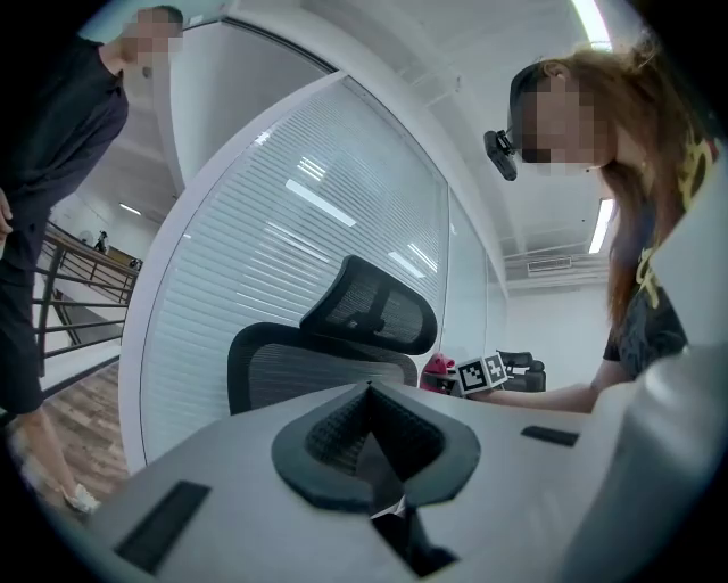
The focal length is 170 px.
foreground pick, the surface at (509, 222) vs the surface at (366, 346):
the surface at (366, 346)
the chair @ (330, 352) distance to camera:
36.8 cm
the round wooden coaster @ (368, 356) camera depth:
no round wooden coaster in this image
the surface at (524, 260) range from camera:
282.7 cm
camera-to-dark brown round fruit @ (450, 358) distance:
no dark brown round fruit in view
